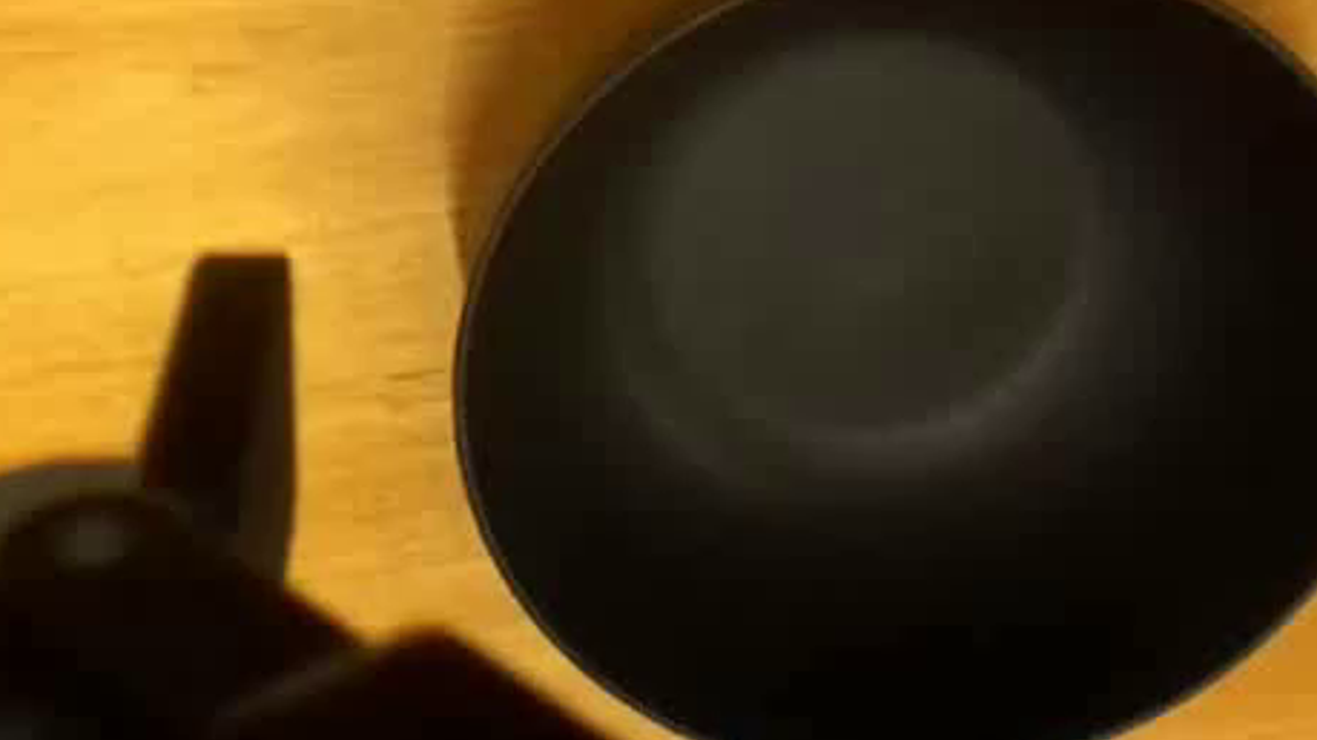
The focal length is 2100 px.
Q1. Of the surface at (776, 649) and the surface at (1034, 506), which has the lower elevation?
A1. The surface at (1034, 506) is lower.

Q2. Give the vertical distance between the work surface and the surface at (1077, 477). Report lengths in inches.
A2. It's 0.7 in up.

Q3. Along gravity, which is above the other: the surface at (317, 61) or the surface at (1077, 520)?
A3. It's the surface at (1077, 520).

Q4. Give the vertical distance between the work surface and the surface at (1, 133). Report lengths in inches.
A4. Its height is 0.0 in.

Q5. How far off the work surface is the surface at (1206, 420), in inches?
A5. Its height is 1.2 in.

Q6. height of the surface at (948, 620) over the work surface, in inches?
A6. It's 1.3 in up.

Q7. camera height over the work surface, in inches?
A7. The camera is at 15.8 in.

